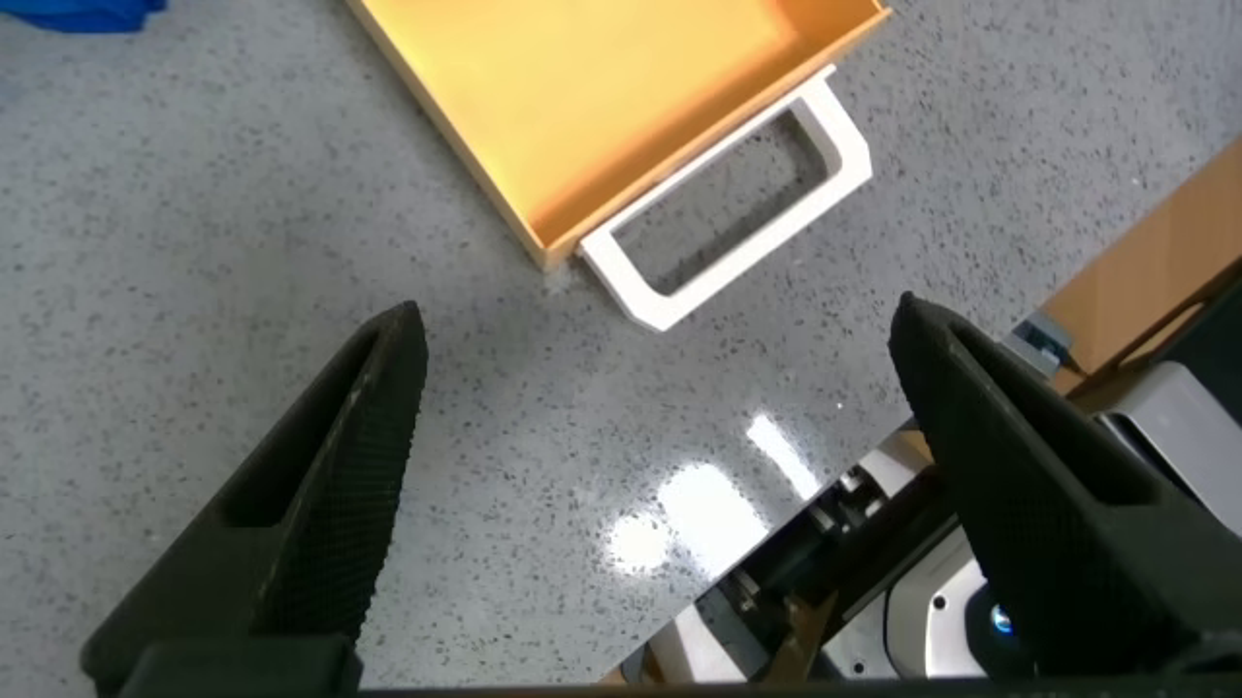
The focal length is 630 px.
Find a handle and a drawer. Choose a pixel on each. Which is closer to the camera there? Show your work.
Handle: pixel (653, 309), depth ≈ 29.6 cm
Drawer: pixel (588, 95), depth ≈ 32.9 cm
Depths: 29.6 < 32.9
Answer: handle
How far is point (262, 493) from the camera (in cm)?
7.7
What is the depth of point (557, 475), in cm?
31.6
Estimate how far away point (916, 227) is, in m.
0.344
